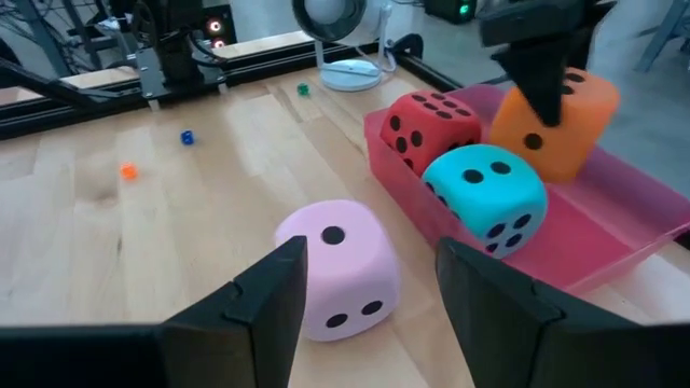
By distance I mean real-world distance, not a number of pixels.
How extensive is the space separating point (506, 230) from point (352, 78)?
1.298 ft

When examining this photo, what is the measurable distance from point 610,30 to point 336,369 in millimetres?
3978

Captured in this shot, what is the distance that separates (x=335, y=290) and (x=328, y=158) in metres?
0.246

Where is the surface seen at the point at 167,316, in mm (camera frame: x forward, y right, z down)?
(289, -147, 104)

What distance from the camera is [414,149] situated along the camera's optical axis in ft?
1.085

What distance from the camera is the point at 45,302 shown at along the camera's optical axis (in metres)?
0.301

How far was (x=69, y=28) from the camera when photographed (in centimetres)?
255.5

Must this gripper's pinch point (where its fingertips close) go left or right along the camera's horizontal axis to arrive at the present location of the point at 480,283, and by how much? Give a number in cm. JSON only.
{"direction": "right", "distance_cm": 2.0}

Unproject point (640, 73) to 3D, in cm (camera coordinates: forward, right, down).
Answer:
(245.1, 210.2, -83.1)

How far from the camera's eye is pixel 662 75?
241.4 centimetres

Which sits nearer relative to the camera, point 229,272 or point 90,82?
point 229,272

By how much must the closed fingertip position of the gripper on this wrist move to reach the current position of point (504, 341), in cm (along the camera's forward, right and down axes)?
(-3.8, 2.2, 1.2)

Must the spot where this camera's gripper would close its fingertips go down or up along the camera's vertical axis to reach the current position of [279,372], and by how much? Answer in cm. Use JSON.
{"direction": "down", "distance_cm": 2.1}

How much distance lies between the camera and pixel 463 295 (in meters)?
0.088

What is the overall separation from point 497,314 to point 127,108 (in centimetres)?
60.8

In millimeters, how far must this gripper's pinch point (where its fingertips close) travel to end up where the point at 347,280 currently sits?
118

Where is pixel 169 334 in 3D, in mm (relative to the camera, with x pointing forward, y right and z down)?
(36, -18, 15)

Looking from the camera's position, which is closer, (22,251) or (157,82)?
(22,251)

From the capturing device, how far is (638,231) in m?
0.342

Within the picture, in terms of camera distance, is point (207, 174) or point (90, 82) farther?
point (90, 82)

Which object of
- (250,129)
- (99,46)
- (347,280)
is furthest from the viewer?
(99,46)

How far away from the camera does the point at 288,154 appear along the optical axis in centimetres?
45.0

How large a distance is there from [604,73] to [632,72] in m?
0.198

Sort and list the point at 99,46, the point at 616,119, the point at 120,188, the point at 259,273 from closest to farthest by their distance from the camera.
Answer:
the point at 259,273 → the point at 120,188 → the point at 616,119 → the point at 99,46

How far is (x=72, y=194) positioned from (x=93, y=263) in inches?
4.83

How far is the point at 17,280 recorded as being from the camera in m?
0.318

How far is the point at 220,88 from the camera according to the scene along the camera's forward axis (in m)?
0.567
